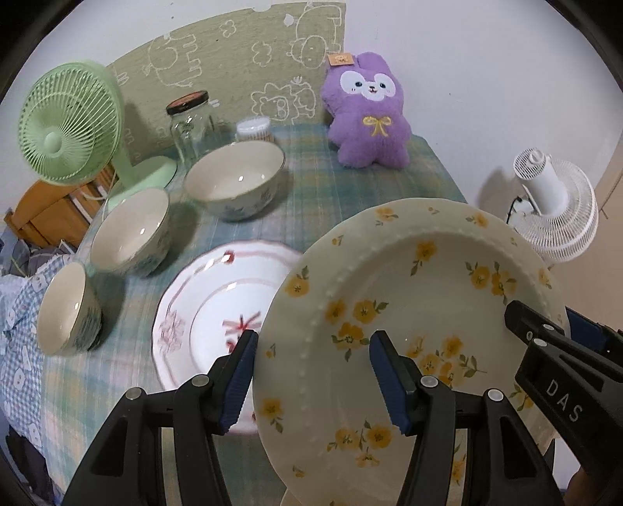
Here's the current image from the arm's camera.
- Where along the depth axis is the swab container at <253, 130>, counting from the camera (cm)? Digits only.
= 29.9
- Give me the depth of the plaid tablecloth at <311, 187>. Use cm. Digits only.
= 31.9
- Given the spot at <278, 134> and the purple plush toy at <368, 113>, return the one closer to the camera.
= purple plush toy at <368, 113>
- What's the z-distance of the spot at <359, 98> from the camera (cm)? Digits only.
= 27.9
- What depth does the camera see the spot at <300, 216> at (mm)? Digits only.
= 290
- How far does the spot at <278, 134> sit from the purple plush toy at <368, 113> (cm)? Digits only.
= 18.5
